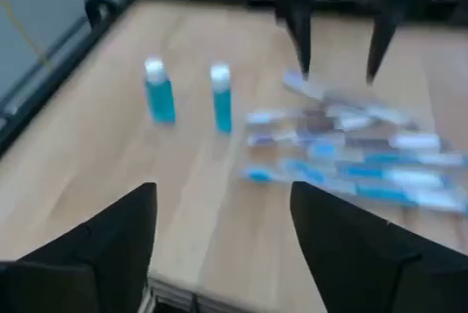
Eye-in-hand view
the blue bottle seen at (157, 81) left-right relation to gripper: left
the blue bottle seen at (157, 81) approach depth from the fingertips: 0.300 m
